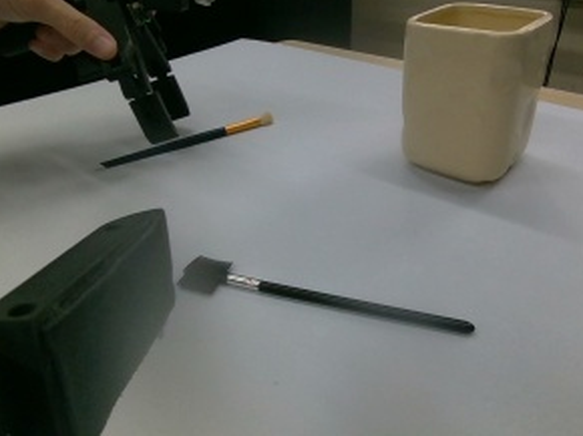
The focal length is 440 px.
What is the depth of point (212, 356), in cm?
20.9
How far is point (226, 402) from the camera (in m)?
0.189
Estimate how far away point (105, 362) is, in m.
0.065
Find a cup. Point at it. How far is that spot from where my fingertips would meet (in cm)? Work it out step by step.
Where the fingertips would meet: at (377, 219), depth ≈ 11.2 cm
Cup: at (475, 51), depth ≈ 26.9 cm
Ahead = object depth - fingertip depth = 26.9 - 11.2 = 15.7 cm
Right of the fingertips ≈ 7.3 cm
Down from the fingertips ≈ -9.5 cm
Straight-line distance = √(ahead² + right² + down²) = √(15.7² + 7.3² + (-9.5)²) = 19.7 cm
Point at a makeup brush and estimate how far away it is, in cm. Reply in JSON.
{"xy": [260, 121], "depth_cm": 42.5}
